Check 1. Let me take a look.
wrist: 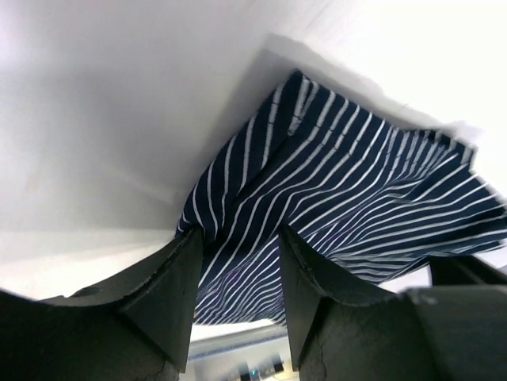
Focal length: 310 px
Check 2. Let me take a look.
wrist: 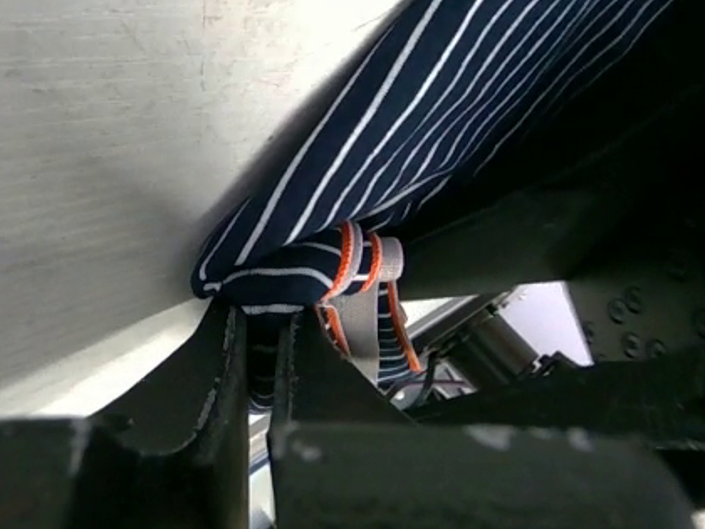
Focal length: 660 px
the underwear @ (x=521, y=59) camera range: 139 mm
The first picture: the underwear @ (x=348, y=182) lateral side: Right
